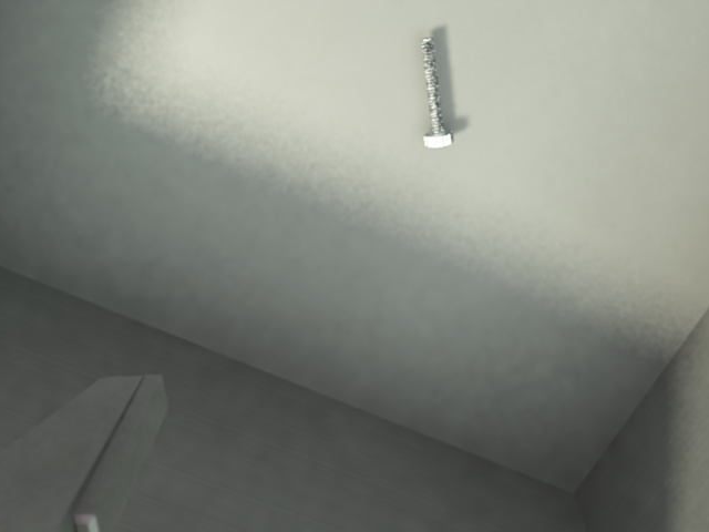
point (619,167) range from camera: 19.3 cm
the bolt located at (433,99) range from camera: 18.2 cm
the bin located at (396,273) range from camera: 20.6 cm
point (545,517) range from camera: 21.7 cm
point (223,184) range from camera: 19.7 cm
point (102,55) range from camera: 18.5 cm
